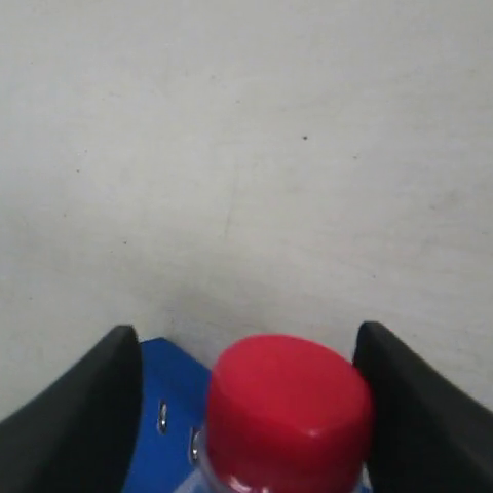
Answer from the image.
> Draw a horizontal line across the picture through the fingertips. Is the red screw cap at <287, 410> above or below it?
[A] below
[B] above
[A]
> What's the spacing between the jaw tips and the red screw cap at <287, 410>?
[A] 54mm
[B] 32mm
[B]
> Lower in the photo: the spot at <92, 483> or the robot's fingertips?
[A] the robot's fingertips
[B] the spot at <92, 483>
[B]
